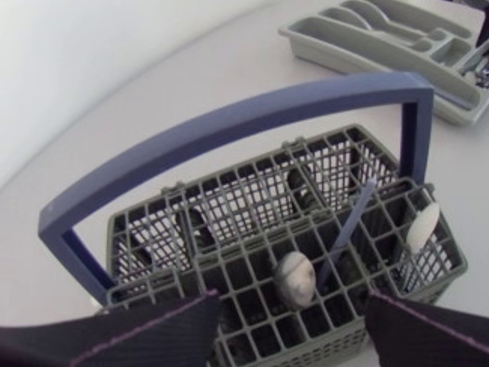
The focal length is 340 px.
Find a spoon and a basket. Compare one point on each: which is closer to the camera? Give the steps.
Spoon: at (295, 276), depth ≈ 17.7 cm
Basket: at (203, 218), depth ≈ 24.3 cm
Comparison: 17.7 < 24.3
Answer: spoon
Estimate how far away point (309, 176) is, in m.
0.246
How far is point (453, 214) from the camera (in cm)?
34.9
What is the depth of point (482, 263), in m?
0.311
